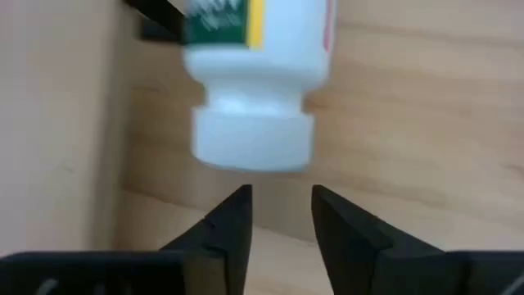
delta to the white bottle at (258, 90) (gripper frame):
1 centimetre to the left, then 4 centimetres up, then 1 centimetre back
